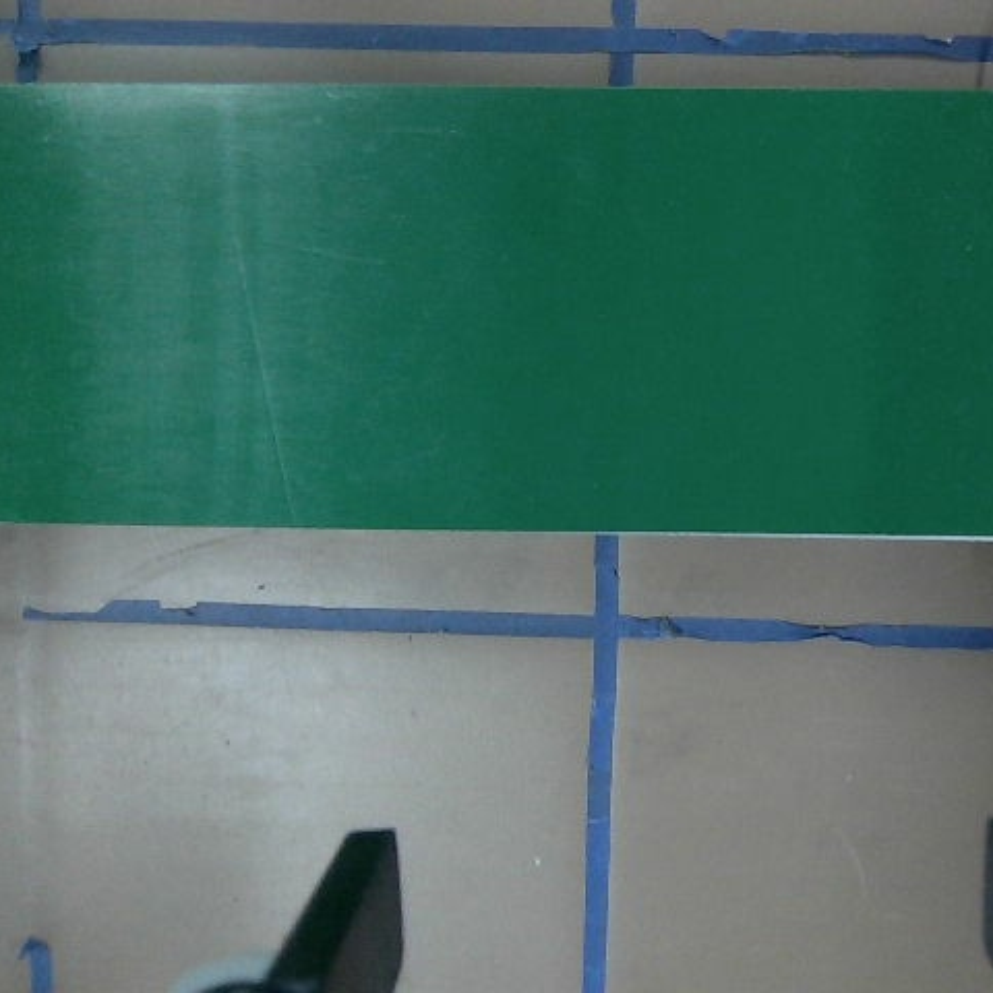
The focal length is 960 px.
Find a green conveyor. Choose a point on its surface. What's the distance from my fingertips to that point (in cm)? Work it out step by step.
Where the fingertips would meet: at (685, 843), depth ≈ 16.0 cm
Green conveyor: at (768, 311), depth ≈ 32.8 cm
Forward = object depth - fingertip depth = 32.8 - 16.0 = 16.8 cm
Right of the fingertips ≈ 4.1 cm
Down from the fingertips ≈ -12.1 cm
Total distance = √(forward² + right² + down²) = √(16.8² + 4.1² + (-12.1)²) = 21.1 cm
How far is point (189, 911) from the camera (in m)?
0.425
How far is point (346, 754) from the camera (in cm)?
41.7
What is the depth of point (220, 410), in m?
0.333
